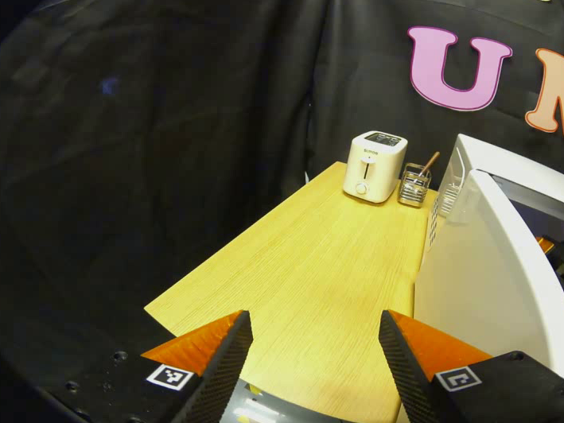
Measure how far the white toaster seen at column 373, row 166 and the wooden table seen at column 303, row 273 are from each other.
About 0.332 m

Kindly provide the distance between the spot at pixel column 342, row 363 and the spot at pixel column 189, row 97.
About 0.592 m

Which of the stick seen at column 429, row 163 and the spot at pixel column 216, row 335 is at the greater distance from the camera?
The stick seen at column 429, row 163

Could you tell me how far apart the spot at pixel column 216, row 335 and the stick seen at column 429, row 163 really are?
About 0.713 m

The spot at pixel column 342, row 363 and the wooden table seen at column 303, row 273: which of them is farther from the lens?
The wooden table seen at column 303, row 273

